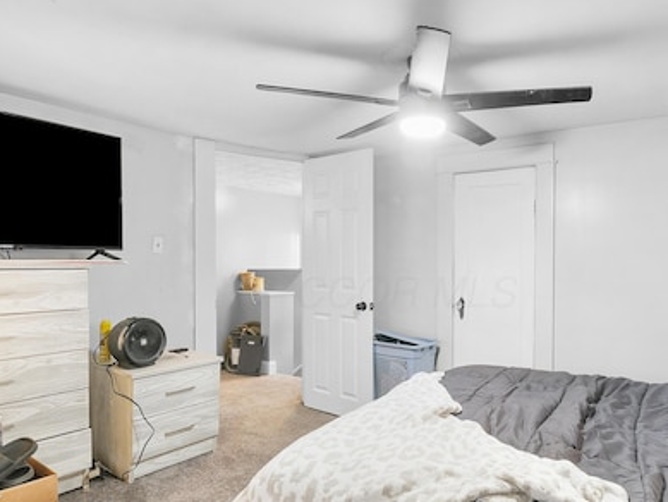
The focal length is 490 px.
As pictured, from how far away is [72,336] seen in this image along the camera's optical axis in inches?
114

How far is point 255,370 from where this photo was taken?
5.77 metres

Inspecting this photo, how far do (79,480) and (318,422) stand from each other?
5.44ft

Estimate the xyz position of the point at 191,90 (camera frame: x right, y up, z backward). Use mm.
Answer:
(-800, 922, -3087)

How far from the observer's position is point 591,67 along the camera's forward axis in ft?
7.89

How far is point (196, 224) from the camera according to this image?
4.13m

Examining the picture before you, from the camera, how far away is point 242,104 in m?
3.28

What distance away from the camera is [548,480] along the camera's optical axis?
111cm

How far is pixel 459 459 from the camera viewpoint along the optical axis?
1319 mm

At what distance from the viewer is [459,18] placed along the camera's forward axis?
6.60ft

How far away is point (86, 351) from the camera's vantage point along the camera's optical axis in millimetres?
2912

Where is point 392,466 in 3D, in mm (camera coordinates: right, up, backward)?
(167, -609, -1313)

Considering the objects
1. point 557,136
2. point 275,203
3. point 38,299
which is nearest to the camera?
point 38,299

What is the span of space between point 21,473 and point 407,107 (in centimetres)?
230

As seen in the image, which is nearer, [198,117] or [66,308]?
[66,308]

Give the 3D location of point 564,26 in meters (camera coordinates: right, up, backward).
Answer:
(0.98, 0.95, -2.02)

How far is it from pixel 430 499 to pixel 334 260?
10.2 feet

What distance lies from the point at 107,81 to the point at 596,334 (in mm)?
3512

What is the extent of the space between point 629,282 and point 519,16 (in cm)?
213

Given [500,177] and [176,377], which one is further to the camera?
[500,177]

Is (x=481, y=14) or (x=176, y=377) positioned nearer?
(x=481, y=14)

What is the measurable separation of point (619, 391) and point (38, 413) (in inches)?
115

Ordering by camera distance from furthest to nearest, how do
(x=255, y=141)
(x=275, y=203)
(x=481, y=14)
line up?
(x=275, y=203), (x=255, y=141), (x=481, y=14)
